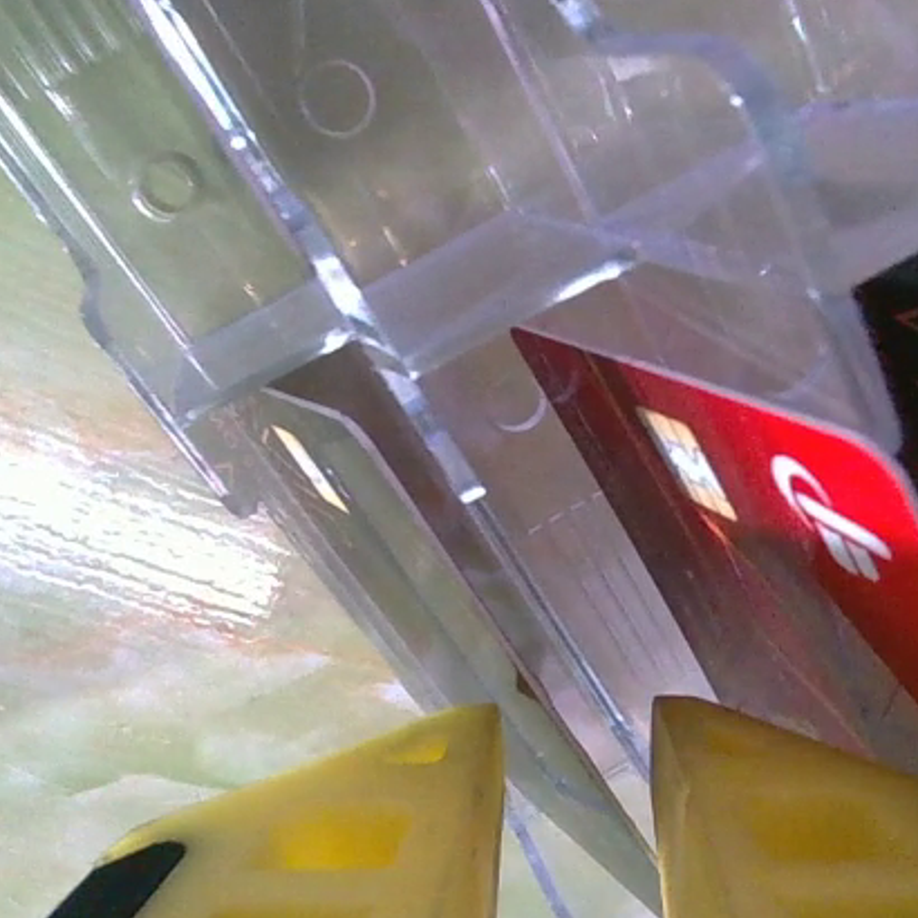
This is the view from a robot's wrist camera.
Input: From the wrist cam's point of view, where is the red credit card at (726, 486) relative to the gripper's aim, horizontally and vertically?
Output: Right by 1.2 centimeters / up by 3.5 centimeters
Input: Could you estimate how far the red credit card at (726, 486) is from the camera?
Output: 7.3 centimeters
